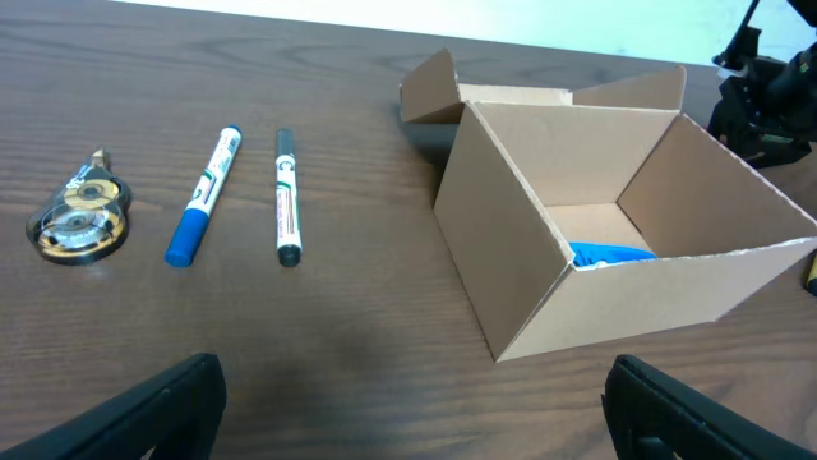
required lateral move for the black marker:
left
side shift to align with the container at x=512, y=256:
right: 6 cm
end effector to the black marker axial:
20 cm
